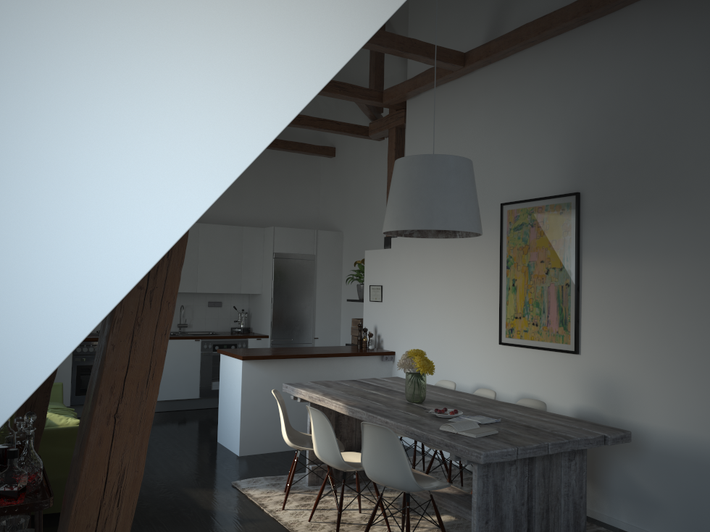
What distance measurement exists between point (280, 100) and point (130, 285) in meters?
0.46

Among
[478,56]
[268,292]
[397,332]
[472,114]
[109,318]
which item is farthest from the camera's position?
[268,292]

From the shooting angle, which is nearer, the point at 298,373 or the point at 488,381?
the point at 488,381

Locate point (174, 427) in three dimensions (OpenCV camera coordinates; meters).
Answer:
(-1.96, 1.76, 7.00)

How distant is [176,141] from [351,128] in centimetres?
700

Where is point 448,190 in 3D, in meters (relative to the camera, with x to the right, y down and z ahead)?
(0.61, -0.50, 4.19)

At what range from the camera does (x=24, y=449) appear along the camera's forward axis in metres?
2.70

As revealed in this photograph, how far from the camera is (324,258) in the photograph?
8.93 m

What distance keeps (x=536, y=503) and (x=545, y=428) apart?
1.35ft

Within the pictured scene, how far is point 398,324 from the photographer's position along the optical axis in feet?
21.9

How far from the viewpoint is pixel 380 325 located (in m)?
6.97

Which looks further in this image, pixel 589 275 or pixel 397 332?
pixel 397 332

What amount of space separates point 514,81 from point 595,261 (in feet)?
5.70

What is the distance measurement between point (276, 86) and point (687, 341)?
3.57 metres

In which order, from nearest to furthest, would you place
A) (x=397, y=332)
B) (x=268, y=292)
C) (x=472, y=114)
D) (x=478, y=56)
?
(x=478, y=56) < (x=472, y=114) < (x=397, y=332) < (x=268, y=292)

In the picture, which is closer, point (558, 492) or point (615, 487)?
point (558, 492)

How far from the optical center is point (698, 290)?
3.91 m

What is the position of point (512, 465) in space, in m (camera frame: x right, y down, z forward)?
(0.85, 1.08, 3.48)

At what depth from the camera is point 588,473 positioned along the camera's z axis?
4.55 metres

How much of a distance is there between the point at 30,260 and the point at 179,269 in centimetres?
67

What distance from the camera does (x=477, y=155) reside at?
225 inches

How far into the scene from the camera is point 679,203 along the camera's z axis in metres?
4.04

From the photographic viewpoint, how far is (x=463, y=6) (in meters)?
5.97
